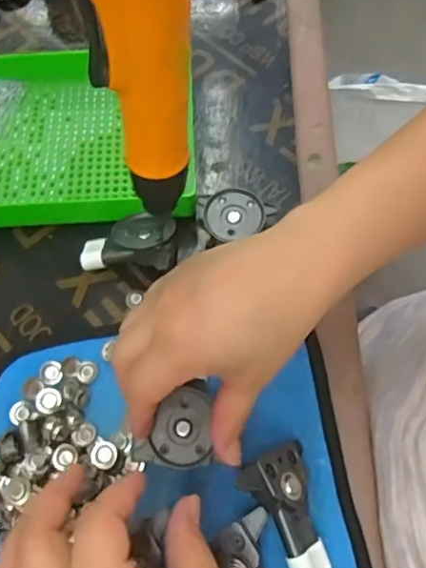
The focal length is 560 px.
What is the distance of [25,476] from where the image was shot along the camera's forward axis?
0.334 metres

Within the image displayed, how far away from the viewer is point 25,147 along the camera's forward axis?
426mm

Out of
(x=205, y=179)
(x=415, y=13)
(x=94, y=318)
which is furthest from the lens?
(x=415, y=13)

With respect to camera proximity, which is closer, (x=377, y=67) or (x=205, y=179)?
(x=205, y=179)

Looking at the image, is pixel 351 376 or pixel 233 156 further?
pixel 233 156

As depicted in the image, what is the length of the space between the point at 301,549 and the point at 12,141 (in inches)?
13.53

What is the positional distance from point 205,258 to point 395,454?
5.91 inches

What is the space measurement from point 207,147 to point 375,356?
20.3 cm

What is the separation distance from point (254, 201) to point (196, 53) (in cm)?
17.7

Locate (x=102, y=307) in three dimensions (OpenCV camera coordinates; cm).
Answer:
(-7.7, 1.5, 38.9)

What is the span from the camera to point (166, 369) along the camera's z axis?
280 millimetres

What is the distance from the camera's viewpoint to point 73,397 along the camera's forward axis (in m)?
0.362

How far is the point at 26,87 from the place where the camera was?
44.6 centimetres

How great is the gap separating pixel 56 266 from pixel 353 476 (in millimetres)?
237

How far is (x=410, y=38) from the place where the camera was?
185.2 cm

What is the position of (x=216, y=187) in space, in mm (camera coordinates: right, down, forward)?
(3, -76, 428)

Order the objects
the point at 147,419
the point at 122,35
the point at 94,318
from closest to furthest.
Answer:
the point at 122,35
the point at 147,419
the point at 94,318

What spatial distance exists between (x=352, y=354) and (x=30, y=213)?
0.242 meters

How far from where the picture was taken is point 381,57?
1.882 metres

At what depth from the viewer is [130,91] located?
0.226m

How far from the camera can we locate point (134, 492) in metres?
0.261

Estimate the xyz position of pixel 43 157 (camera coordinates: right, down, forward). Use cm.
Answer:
(-13.2, -9.8, 42.0)

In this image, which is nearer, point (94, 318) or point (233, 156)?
point (94, 318)
